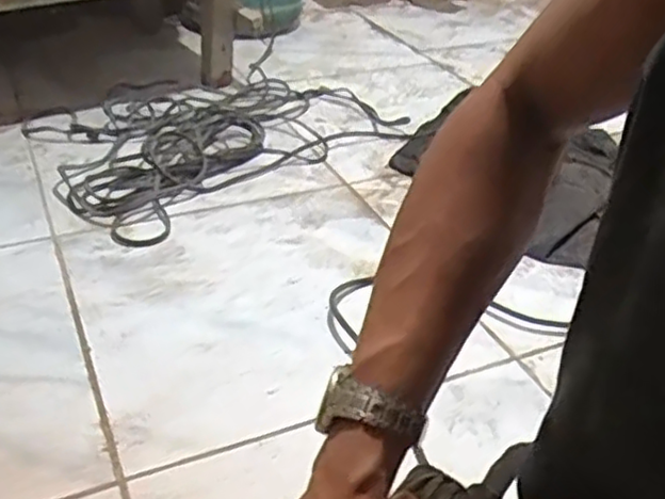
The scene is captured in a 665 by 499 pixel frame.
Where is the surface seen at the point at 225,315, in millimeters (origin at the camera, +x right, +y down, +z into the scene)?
(-117, 72, 798)

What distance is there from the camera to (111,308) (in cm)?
78.8

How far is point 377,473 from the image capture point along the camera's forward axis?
1.244ft

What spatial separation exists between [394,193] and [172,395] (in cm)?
47.2

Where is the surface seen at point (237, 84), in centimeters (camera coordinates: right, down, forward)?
(-17.2, -29.6, 131.0)

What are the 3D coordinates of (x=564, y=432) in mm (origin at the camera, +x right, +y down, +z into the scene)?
(123, 97, 386)

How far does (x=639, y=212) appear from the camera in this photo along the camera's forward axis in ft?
1.029

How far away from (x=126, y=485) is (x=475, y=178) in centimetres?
40.1

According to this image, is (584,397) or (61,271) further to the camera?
(61,271)

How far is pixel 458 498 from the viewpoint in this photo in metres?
0.441

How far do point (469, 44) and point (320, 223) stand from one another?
816 mm

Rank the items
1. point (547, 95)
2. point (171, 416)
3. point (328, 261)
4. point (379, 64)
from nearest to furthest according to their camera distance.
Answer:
1. point (547, 95)
2. point (171, 416)
3. point (328, 261)
4. point (379, 64)

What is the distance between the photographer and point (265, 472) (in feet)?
2.056

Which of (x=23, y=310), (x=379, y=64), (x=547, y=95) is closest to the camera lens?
(x=547, y=95)

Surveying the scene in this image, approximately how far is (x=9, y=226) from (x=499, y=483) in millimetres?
693

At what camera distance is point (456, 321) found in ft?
1.358

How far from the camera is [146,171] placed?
101.2 cm

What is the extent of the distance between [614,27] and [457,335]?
0.181 meters

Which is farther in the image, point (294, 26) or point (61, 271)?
point (294, 26)

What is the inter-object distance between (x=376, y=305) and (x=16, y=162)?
2.615 ft

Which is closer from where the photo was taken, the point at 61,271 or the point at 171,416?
the point at 171,416

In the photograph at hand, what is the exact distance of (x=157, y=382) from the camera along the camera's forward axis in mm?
707

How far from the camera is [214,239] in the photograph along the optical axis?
92.5cm
